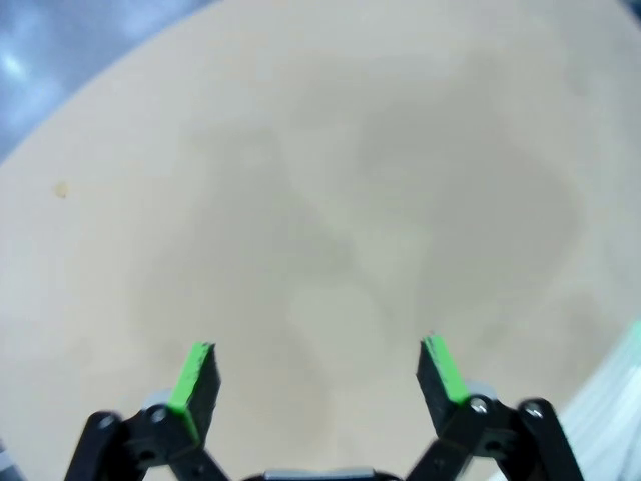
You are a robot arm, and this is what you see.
Between pixel (49, 210) and pixel (189, 159), how far is it?
A: 0.165 metres
B: 0.084 metres
A
Pixel (87, 365) and pixel (431, 102): which is further from the camera?
A: pixel (431, 102)
B: pixel (87, 365)
A
Estimate depth: pixel (189, 159).
A: 0.316 metres
B: 0.556 metres
A
How far off is pixel (502, 140) from pixel (87, 365)?
A: 0.472 metres
B: 1.109 metres
C: 0.723 metres
D: 1.701 metres
A
Work out how far pixel (598, 342) is from the camera's viewpoint.
A: 0.315 metres
B: 0.498 metres
A
At what distance from the camera does pixel (502, 140) appear?
A: 0.175 metres
B: 1.237 metres
C: 0.336 metres
D: 0.645 metres
C
Depth of pixel (382, 343) from the viewer?
A: 0.495 metres
B: 0.304 metres
B
